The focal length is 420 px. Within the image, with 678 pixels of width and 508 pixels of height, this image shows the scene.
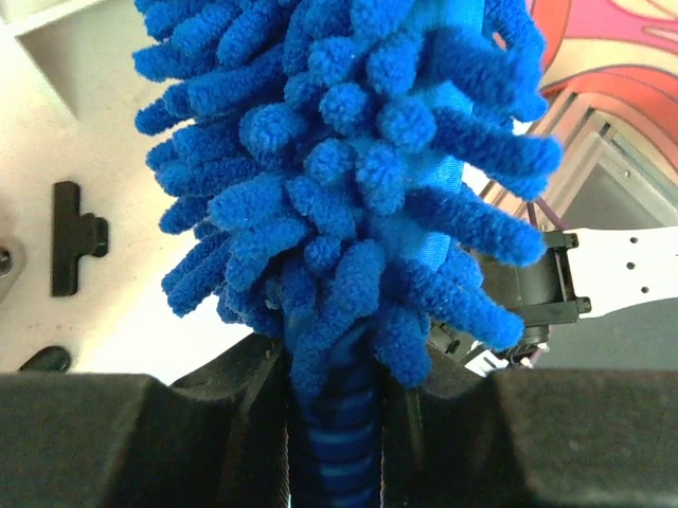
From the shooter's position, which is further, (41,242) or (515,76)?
(41,242)

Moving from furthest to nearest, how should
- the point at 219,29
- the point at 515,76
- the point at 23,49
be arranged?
the point at 23,49
the point at 219,29
the point at 515,76

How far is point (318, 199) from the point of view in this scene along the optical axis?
0.079 metres

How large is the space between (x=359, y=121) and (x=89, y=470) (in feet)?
0.209

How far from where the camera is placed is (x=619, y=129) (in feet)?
1.760

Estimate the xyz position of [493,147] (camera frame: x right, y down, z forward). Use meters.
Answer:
(0.027, -0.018, 0.072)

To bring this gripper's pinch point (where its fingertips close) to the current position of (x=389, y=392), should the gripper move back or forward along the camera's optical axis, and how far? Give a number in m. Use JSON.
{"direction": "back", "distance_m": 0.058}

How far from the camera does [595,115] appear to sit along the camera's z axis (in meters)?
0.533

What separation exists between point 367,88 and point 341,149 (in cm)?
1.2

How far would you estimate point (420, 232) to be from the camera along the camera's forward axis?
0.275ft

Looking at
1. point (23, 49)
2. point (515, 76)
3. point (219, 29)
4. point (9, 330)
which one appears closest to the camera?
point (515, 76)

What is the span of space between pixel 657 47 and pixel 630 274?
1.013ft

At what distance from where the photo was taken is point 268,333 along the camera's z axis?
0.105 metres

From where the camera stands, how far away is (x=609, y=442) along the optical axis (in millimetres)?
31

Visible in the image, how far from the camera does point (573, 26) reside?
47.0cm

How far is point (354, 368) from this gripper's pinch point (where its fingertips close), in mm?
61

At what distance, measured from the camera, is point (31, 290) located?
1.137 ft

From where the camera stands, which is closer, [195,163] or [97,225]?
[195,163]

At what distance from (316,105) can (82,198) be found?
0.367m

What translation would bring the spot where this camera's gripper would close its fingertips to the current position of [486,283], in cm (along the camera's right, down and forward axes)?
(11.3, 0.4, 16.4)

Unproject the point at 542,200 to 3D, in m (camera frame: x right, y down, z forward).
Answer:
(0.225, -0.059, 0.458)

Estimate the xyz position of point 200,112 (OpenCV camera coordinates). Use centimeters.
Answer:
(-2.9, -3.0, 8.7)

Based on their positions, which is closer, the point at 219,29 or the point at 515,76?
the point at 515,76

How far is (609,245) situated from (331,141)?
0.284 metres

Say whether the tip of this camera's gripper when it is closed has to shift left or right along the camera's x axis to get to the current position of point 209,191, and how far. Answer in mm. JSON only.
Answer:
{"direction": "left", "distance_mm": 28}

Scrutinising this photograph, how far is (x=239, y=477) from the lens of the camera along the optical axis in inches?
2.39

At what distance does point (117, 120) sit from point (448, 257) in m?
0.397
